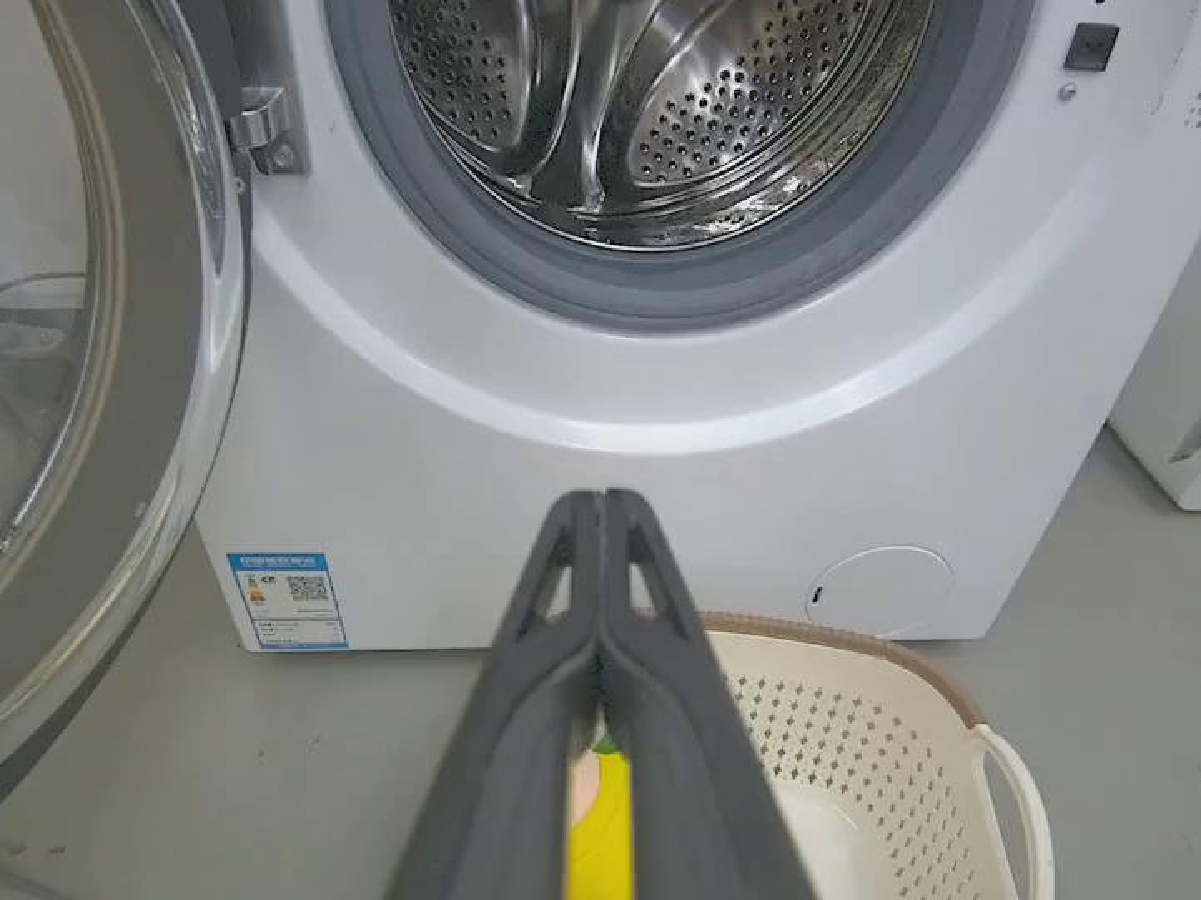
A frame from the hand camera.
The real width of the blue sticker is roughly 71mm.
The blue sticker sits 593mm from the camera.
